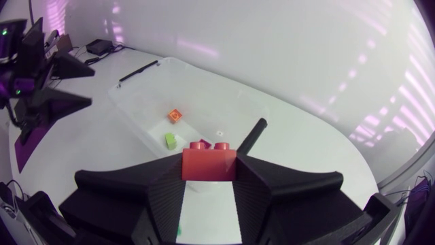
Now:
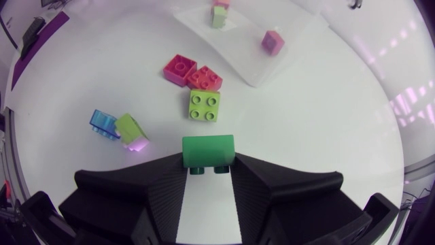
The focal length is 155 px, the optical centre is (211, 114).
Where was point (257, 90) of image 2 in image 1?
[200, 198]
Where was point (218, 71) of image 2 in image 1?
hidden
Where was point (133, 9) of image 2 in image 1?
[110, 127]
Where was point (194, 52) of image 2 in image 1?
hidden
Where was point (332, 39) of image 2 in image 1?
[275, 114]
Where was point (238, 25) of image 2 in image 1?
[186, 142]
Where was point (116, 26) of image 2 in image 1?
[102, 148]
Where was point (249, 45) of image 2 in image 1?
hidden
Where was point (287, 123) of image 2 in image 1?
[221, 214]
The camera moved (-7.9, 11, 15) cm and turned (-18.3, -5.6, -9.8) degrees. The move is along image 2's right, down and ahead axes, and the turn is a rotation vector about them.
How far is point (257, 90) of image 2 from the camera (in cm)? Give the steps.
In image 1: (200, 198)
Lens distortion: too large to triangulate
Estimated depth ≈ 20.7 cm
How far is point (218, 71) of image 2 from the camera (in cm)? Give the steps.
In image 1: hidden, so can't triangulate
Estimated depth ≈ 21.4 cm
